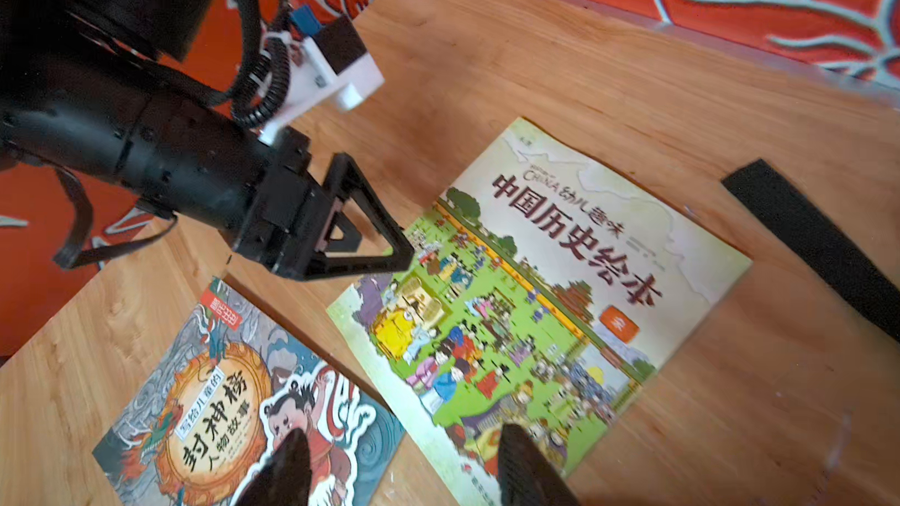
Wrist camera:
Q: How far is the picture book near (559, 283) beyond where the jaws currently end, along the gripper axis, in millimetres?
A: 158 mm from the fingertips.
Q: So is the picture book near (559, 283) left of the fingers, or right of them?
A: Right, as far as I can tell.
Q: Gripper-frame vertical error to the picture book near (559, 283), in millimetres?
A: Move the gripper 61 mm down.
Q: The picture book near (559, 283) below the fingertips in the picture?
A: No.
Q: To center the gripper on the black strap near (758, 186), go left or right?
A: Right, I think.
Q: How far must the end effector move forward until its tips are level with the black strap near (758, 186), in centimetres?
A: Estimated 17.4 cm.
